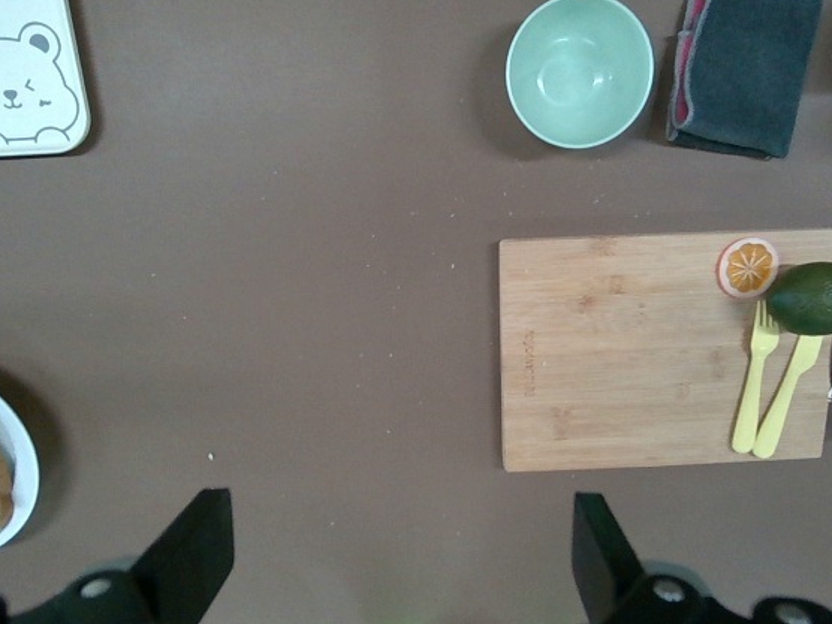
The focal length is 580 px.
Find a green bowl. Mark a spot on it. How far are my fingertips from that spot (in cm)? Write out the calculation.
Where the fingertips would meet: pixel (408, 506), depth ≈ 16.4 cm
Green bowl: pixel (581, 53), depth ≈ 49.9 cm
Ahead = object depth - fingertip depth = 49.9 - 16.4 = 33.5 cm
Right of the fingertips ≈ 12.7 cm
Down from the fingertips ≈ -27.0 cm
Distance = √(ahead² + right² + down²) = √(33.5² + 12.7² + (-27.0)²) = 44.9 cm
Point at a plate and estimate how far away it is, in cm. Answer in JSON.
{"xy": [9, 431], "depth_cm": 56.5}
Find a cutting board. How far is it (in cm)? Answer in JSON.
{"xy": [624, 341], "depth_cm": 56.3}
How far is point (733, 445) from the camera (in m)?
0.586
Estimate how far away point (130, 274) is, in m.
0.560
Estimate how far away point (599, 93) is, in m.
0.505
